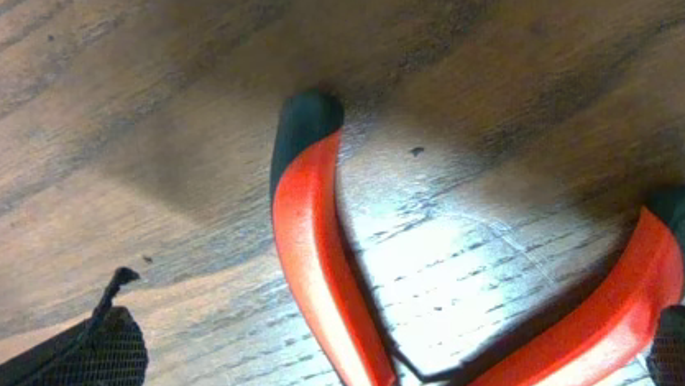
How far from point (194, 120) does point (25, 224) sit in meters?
0.053

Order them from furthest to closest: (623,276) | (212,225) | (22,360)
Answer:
1. (212,225)
2. (623,276)
3. (22,360)

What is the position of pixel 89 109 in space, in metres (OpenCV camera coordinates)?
(-0.055, -0.018, 0.120)

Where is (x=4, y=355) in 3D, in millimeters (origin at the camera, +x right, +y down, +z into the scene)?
(-88, 42, 152)

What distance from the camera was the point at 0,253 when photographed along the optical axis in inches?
5.51

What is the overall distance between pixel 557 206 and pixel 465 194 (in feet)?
0.062

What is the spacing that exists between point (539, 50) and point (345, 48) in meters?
0.037

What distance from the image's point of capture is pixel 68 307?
0.141 metres

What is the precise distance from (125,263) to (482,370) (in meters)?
0.087

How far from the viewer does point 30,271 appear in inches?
5.50

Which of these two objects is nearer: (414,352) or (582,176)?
(582,176)

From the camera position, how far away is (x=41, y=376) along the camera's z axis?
7.4 cm

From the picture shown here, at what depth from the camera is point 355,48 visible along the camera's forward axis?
0.339 ft

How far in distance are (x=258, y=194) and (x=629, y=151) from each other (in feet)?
0.253

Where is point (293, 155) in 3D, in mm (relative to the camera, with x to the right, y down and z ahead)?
(-9, -7, 104)

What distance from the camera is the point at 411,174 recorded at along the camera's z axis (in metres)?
0.110

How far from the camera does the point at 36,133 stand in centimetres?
12.6

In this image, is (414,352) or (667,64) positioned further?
(414,352)

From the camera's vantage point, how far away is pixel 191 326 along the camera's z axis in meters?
0.135

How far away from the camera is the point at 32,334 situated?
147 mm

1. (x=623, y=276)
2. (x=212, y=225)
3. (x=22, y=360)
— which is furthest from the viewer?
(x=212, y=225)

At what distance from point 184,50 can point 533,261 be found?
8.5 cm
